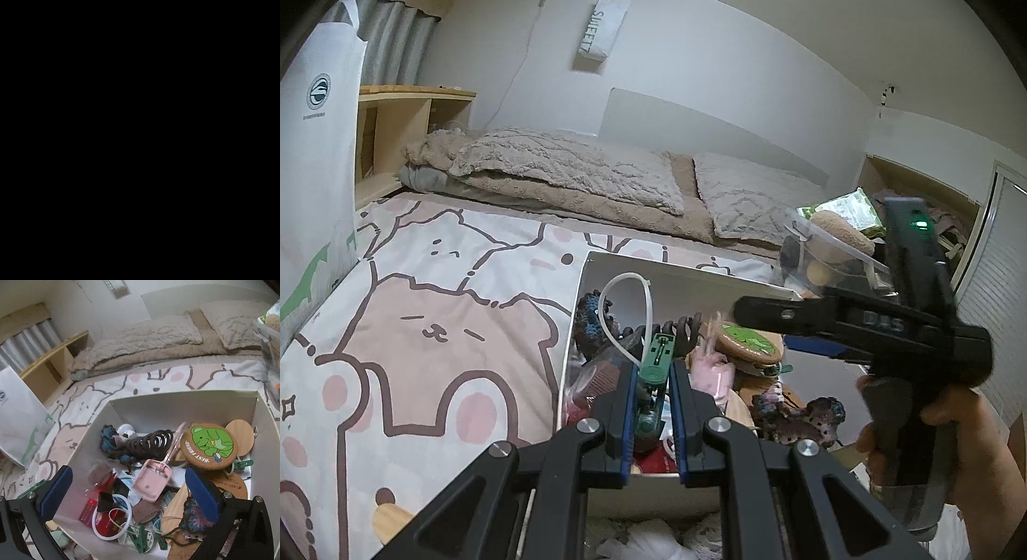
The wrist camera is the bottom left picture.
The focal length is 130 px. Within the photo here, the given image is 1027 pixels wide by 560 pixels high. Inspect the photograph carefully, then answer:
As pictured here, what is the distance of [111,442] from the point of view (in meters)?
0.255

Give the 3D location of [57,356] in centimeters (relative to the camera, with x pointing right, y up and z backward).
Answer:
(-63.6, 51.9, -81.6)

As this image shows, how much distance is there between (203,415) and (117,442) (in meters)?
0.174

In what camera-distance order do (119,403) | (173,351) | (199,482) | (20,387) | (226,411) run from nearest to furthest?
(199,482) < (226,411) < (119,403) < (20,387) < (173,351)

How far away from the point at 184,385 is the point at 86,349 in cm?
86.8

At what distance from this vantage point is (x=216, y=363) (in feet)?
1.363

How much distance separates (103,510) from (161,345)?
2.209 ft

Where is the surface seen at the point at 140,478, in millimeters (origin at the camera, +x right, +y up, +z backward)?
(1, -92, -194)

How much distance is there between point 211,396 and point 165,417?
10.8 cm

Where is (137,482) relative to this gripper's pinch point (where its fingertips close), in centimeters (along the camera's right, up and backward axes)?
(0.6, -5.3, -6.6)

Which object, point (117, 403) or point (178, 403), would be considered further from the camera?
point (117, 403)

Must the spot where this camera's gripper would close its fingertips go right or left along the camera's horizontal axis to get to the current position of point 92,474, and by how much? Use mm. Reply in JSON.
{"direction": "left", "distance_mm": 74}

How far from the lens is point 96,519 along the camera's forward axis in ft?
0.568

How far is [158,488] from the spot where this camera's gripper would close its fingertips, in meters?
0.089

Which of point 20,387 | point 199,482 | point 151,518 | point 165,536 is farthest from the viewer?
point 20,387

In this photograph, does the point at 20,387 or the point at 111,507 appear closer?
the point at 111,507

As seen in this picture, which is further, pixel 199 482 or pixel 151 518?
pixel 151 518

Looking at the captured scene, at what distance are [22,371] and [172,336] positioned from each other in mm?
818

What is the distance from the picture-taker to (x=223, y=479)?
163 millimetres

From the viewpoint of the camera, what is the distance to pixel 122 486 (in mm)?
205

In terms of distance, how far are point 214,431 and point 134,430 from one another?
0.197m

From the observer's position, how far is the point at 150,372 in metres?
0.535

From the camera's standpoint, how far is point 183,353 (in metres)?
0.549

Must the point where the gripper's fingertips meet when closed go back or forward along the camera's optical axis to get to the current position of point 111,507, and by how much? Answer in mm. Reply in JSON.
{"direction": "forward", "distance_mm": 47}

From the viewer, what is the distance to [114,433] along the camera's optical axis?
26.1cm

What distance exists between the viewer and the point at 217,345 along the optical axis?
0.474m

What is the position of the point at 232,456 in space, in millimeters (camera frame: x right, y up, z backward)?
(136, -49, -154)
